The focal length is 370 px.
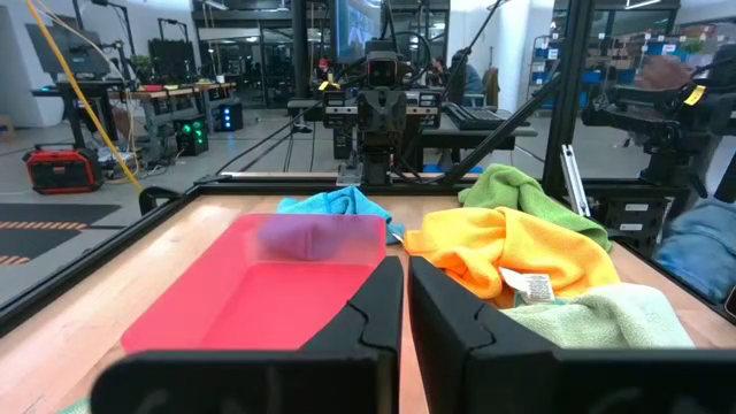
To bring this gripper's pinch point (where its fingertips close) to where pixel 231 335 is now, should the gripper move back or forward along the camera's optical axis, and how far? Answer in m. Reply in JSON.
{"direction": "forward", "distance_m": 0.253}

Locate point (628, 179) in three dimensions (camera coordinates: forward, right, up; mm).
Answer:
(778, 542, 65)

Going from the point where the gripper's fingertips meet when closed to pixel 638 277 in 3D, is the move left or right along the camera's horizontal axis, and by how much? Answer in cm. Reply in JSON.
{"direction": "right", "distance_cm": 31.9}

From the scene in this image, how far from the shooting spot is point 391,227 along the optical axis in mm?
570

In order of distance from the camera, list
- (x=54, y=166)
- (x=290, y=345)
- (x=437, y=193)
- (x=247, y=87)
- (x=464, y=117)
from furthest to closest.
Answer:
1. (x=247, y=87)
2. (x=54, y=166)
3. (x=464, y=117)
4. (x=437, y=193)
5. (x=290, y=345)

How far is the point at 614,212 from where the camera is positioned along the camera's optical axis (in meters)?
0.77

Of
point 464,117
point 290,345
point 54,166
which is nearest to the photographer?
point 290,345

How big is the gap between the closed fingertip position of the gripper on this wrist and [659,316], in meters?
0.29

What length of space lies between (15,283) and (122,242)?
6.740 feet

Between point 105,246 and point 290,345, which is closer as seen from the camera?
point 290,345

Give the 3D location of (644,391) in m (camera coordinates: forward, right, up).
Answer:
(0.036, 0.027, -0.018)

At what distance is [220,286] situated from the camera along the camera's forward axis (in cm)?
40.4

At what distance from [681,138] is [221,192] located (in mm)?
873

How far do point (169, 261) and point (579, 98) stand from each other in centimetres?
73.6

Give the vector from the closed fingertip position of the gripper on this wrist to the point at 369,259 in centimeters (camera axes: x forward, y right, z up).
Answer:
(38.0, -1.2, -4.5)

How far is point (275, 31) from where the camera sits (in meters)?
4.53

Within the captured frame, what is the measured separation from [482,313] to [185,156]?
15.148ft

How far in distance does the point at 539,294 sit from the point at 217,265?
33.6cm

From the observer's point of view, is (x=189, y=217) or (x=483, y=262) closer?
(x=483, y=262)

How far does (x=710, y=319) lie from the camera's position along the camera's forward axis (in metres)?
0.38

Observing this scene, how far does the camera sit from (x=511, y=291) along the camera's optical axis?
16.28 inches

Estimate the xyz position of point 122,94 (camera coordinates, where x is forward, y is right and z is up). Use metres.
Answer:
(3.626, -2.447, 1.140)

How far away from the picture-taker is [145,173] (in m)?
3.59

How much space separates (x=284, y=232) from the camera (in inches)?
19.33

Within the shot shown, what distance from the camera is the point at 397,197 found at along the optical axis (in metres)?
0.74

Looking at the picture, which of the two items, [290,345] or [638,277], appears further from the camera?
[638,277]

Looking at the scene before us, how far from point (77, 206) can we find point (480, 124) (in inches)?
127.47
